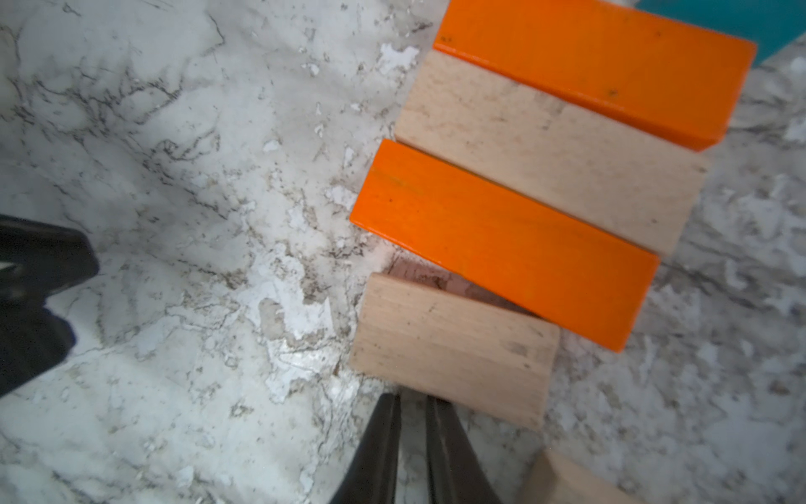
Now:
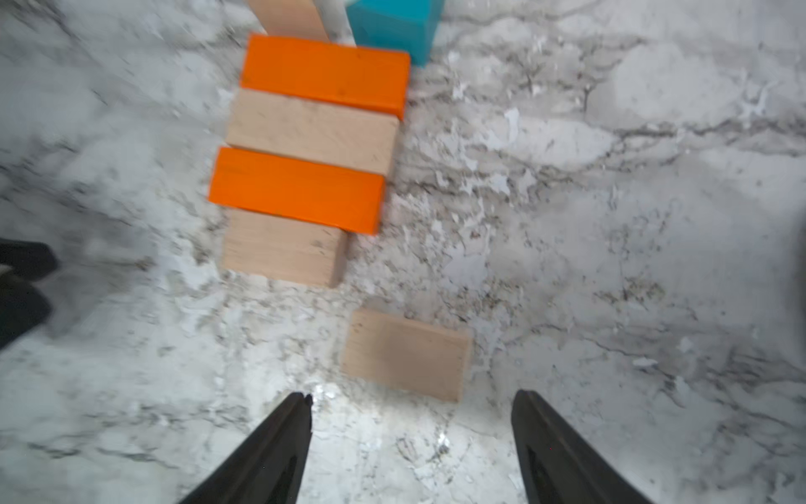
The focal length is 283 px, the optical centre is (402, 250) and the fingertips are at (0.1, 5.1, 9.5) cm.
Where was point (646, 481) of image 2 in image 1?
out of view
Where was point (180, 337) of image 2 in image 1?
[263, 398]
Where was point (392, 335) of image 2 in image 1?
out of view
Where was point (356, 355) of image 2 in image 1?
out of view
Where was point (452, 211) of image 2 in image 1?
[744, 336]
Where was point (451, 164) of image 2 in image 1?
[758, 253]
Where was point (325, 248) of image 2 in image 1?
[532, 359]
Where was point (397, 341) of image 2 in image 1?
out of view
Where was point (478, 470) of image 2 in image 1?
out of view
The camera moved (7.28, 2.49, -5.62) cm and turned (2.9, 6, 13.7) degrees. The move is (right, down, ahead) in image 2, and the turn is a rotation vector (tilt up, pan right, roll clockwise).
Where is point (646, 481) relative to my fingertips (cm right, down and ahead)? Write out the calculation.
Match in image 1: out of view, so can't triangulate
Estimated depth ≈ 13.8 cm
Right of the camera ≈ 11.9 cm
Down from the camera ≈ 10.5 cm
Offset = (right, down, depth) - fingertips = (11.9, 10.5, 13.8) - (0.1, 5.1, 9.5) = (11.8, 5.4, 4.3) cm
If I closed now, would that point be between the fingertips? no
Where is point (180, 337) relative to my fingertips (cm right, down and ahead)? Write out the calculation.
Match in image 1: (263, 398)
Lens distortion: small
Corrected for the turn = (263, 398) rotated by (-2.9, -6, -13.7) degrees = (264, 461)
Shift in y = 461 - 337 = 124 px
Pixels from centre = 461 - 250 = 211 px
Depth = (focal length * move down - pixels from centre * move ahead) / shift = (283 * 2.49 - 211 * (-5.62)) / 124 = (704.67 - (-1185.82)) / 124 = 1890.49 / 124 = 15.2 cm
Right of the camera ≈ -11.9 cm
Down from the camera ≈ 4.4 cm
Offset = (right, down, depth) - fingertips = (-11.9, 4.4, 15.2) - (0.1, 5.1, 9.5) = (-12.0, -0.7, 5.7) cm
If I closed now, would that point be between the fingertips? no
